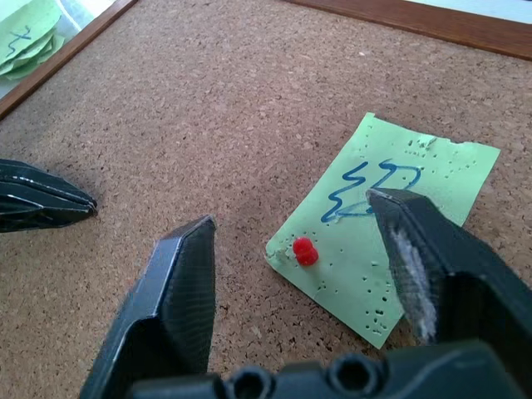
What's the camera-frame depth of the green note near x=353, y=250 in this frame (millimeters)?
117mm
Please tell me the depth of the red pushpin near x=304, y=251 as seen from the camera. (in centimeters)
11.4cm
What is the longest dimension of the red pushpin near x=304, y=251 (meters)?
0.012m
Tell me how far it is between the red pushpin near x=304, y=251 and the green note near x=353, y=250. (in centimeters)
1.8cm
